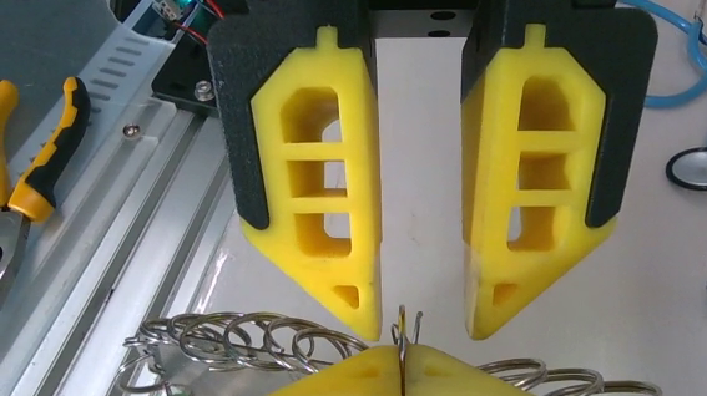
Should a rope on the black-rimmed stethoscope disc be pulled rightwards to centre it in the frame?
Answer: No
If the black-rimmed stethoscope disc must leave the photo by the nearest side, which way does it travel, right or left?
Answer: Right
